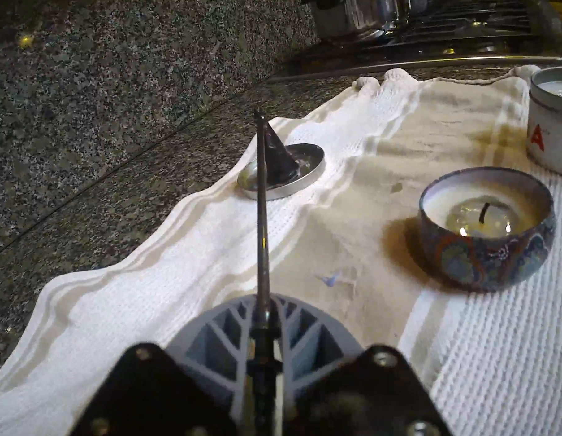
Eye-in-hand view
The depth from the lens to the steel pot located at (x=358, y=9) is 511 millimetres.
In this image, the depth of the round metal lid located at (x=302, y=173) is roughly 246 millimetres.
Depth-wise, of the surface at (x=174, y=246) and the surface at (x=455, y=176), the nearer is the surface at (x=455, y=176).
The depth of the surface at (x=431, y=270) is 148 millimetres.
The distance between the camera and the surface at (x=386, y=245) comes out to 169 millimetres.
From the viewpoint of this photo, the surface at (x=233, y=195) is 273 millimetres away.
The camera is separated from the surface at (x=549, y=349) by 101 millimetres.
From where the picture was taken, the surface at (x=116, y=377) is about 68 millimetres away.
